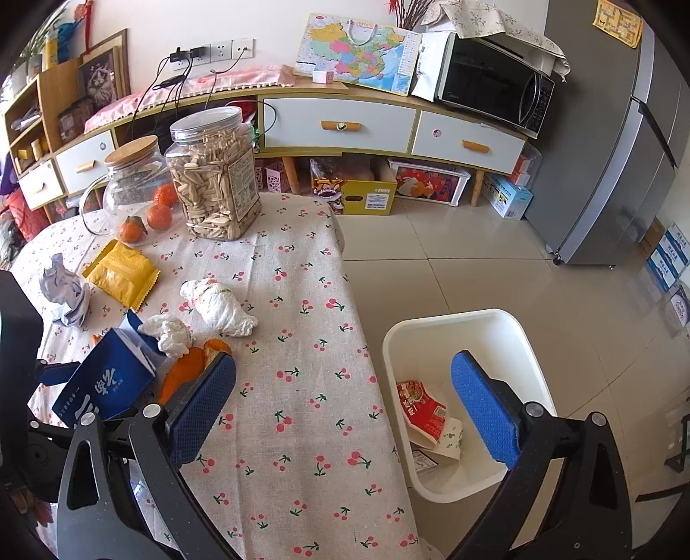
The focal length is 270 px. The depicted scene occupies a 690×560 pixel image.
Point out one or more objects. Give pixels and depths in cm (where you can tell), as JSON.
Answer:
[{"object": "red packet", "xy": [420, 409], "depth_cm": 44.4}, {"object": "carton", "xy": [108, 379]}, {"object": "white bin", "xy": [509, 340], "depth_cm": 34.2}, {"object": "seed jar", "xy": [211, 181], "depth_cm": 25.5}, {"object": "glass teapot", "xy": [129, 190]}]

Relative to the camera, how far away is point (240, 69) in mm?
629

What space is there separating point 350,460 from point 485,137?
102.7 cm

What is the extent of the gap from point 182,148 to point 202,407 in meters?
0.268

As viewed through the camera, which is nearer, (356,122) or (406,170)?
(356,122)

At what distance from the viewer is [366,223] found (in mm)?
878

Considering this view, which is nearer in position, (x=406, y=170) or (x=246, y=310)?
(x=246, y=310)

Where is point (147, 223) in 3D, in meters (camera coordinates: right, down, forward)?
(-0.275, -0.080, 0.289)

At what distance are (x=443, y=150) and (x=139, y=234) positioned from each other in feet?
3.016

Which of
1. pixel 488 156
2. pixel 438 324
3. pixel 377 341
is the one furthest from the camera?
pixel 488 156

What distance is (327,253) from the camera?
0.320 metres

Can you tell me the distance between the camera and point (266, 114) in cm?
65.8

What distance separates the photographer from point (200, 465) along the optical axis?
14.9cm

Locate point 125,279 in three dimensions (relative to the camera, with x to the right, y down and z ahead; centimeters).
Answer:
(-25.9, -0.2, 23.4)

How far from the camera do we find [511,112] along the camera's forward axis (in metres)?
0.650

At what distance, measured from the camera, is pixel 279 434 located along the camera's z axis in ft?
0.587

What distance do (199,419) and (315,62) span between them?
3.408 ft

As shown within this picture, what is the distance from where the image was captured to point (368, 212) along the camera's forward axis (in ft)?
2.935
